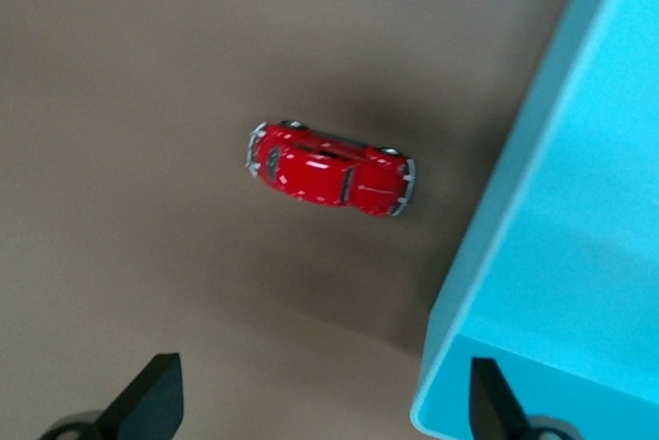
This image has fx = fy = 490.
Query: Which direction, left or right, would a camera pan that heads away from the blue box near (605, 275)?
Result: Left.
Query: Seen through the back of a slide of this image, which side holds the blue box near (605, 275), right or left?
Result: Left.
